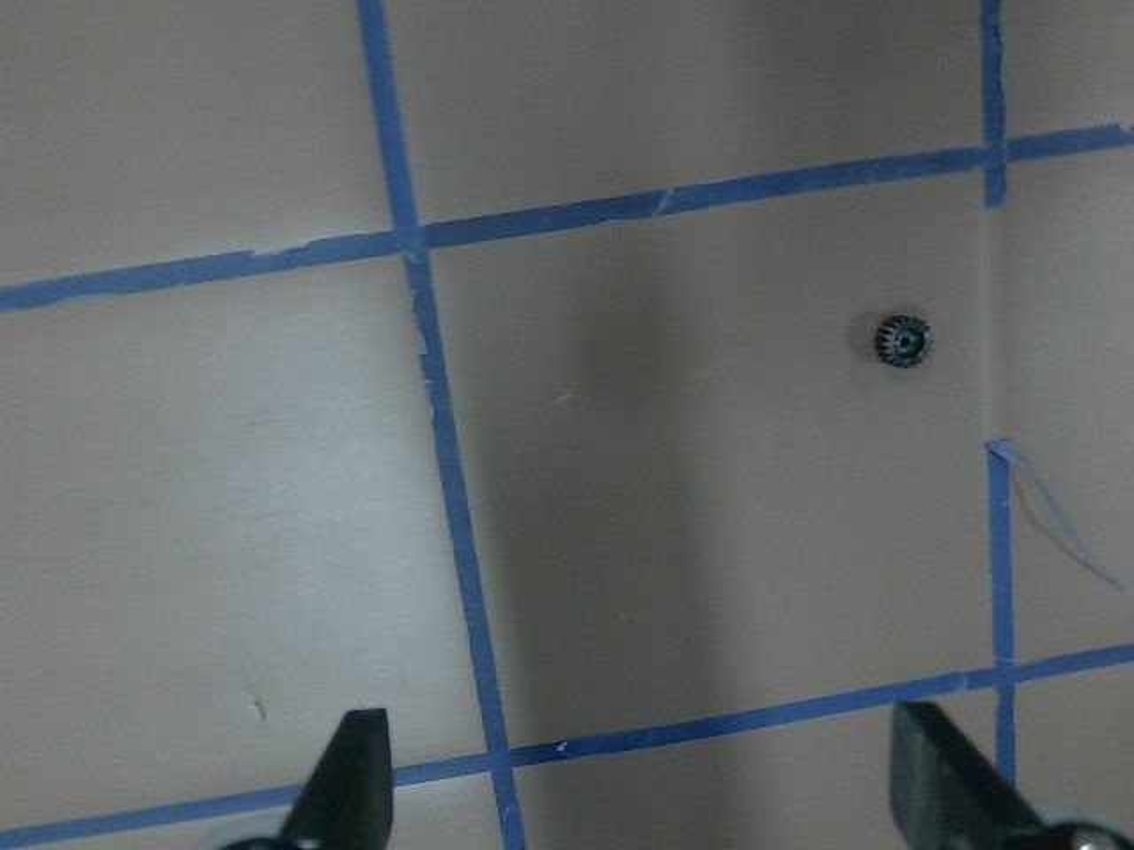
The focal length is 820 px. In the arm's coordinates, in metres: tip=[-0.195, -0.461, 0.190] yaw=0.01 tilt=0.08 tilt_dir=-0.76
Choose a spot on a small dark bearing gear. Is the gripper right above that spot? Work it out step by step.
Small dark bearing gear: at (904, 340)
Spot straight below the gripper: (574, 480)
Error right in the picture: about 0.142 m
Error up in the picture: about 0.059 m
Picture right, in the arm's axes = (cos(yaw), sin(yaw)) = (cos(0.01), sin(0.01)) = (1.000, 0.010)
Picture up, in the arm's axes = (-sin(yaw), cos(yaw)) = (-0.010, 1.000)
Move = error right * picture right + error up * picture up = 0.142 * (1.000, 0.010) + 0.059 * (-0.010, 1.000) = (0.141, 0.060) m
Target = tip + move = (-0.195, -0.461) + (0.141, 0.060) = (-0.054, -0.401) m
Length of the move = sqrt(0.141^2 + 0.060^2) = 0.153 m
Lined up (within 0.02 m)? 0.153 >= 0.02, so no
